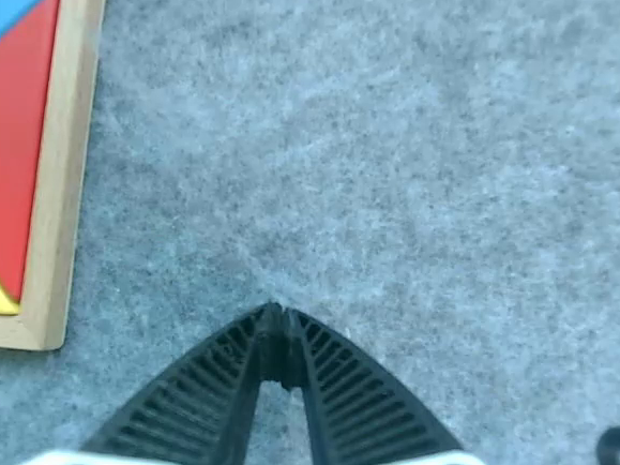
- depth from camera for the square wooden tray @ x=79, y=130
- The square wooden tray @ x=79, y=130 sits about 14.8cm away.
- In the actual world, point x=579, y=59 is how far from the square wooden tray @ x=79, y=130?
- Just about 14.8cm.
- how far away is point x=140, y=218 from point x=452, y=350
- Around 9.8cm, point to point.
- please estimate depth for point x=140, y=218
- It's roughly 14.6cm from the lens.
- From where this photo was taken, how far away is point x=601, y=75?
- 13.5cm.
- How long would a straight line from point x=341, y=77 to point x=585, y=113 be?
- About 6.9cm, straight-line.
